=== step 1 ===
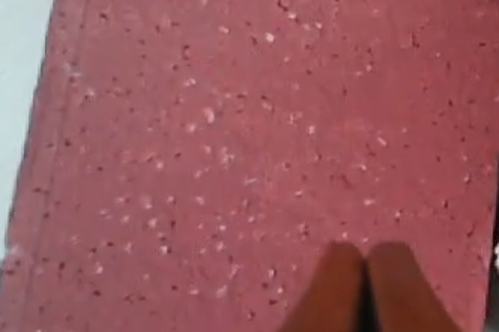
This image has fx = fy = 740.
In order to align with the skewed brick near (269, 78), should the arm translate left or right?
Left
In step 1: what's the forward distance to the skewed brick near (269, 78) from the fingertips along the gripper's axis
0.077 metres
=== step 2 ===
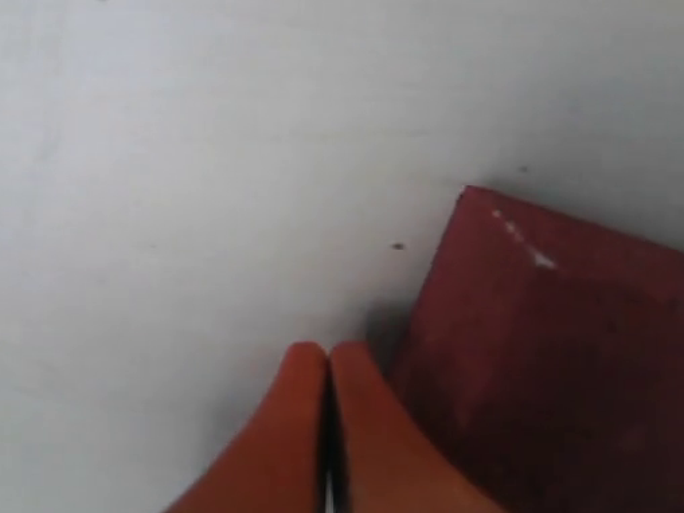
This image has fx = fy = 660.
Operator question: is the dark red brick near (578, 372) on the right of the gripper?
Yes
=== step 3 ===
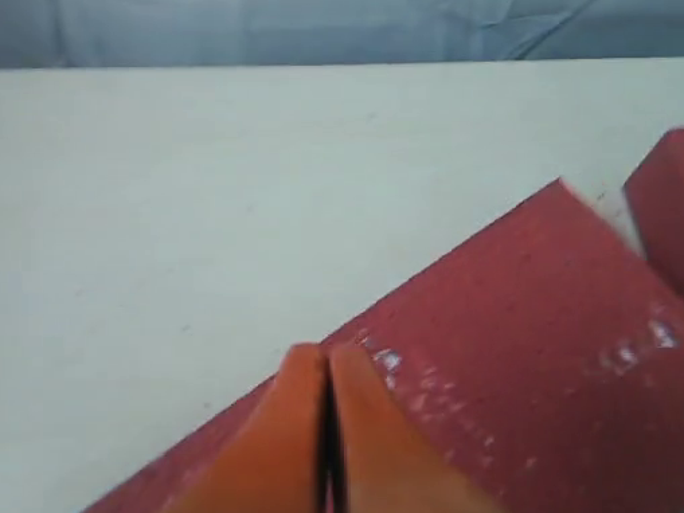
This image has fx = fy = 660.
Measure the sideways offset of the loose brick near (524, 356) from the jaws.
Right by 0.074 metres
